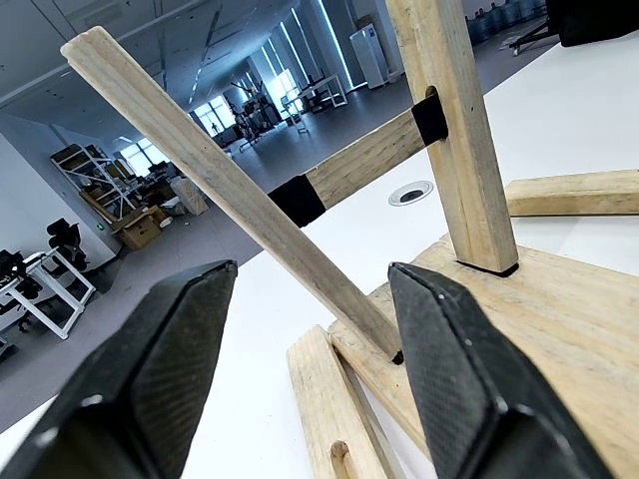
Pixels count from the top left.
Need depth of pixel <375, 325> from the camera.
Close to 6.6 inches.
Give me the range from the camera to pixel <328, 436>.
Its depth is about 6.6 inches.
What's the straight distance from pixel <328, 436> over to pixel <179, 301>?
Somewhere around 5.5 inches.
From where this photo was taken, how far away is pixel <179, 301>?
Looks like 2.7 inches.
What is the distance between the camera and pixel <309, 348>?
The depth is 9.0 inches.
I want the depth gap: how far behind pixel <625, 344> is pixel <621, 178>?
It's 3.4 inches deeper.
